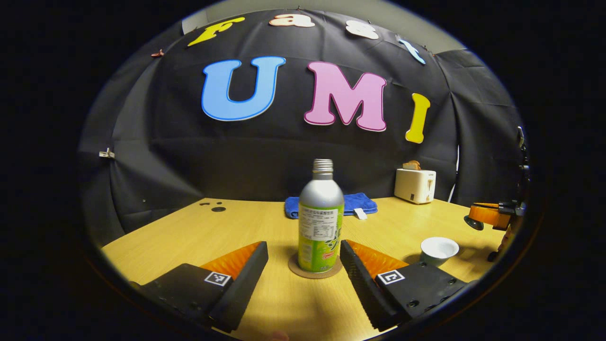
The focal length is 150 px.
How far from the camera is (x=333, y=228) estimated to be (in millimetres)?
186

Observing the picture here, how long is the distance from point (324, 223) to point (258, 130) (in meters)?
0.418

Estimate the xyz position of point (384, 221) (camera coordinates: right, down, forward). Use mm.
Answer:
(244, 168, 382)

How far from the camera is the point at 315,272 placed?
7.76 inches

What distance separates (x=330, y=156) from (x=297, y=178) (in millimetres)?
153

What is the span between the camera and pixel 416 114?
0.526 meters

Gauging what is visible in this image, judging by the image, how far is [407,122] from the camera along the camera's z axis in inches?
21.08

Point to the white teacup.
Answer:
(439, 249)

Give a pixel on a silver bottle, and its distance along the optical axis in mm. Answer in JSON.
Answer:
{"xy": [321, 215], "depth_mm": 180}

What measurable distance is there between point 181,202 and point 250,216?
1.136 feet

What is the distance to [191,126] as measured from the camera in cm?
43.2

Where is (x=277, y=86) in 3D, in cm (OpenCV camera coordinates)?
(-8.5, -33.7, 44.5)

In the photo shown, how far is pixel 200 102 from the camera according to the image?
1.362ft

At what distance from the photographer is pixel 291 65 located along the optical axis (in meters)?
0.424

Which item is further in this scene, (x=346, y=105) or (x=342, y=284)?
(x=346, y=105)

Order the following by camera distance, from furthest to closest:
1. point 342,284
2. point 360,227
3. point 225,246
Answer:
point 360,227
point 225,246
point 342,284

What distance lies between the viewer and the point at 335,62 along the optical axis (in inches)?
16.91

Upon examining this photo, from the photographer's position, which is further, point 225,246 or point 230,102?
point 230,102

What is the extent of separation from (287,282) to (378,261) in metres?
0.163

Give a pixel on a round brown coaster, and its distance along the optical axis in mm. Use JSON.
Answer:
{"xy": [312, 275], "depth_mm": 191}
